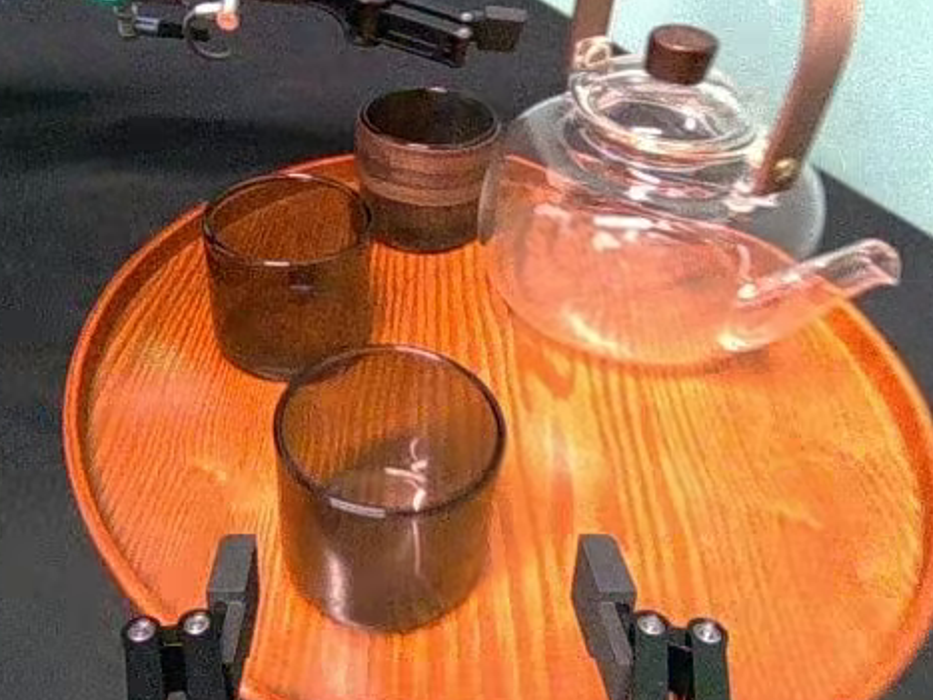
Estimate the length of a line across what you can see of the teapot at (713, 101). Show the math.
Actual span ≈ 13.3 cm
Edge pixels: (507, 131), (833, 85)
Span in the image = √((833 - 507)² + (131 - 85)²) = 329 px
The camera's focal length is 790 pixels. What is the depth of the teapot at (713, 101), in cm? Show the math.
Depth = focal length × actual span / span in the image = 790 × 13.3 / 329 = 31.9 cm
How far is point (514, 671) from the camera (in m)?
0.228
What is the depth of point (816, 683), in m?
0.224
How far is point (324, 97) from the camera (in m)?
0.545
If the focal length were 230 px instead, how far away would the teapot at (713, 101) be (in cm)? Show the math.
Depth = focal length × actual span / span in the image = 230 × 13.3 / 329 = 9.3 cm
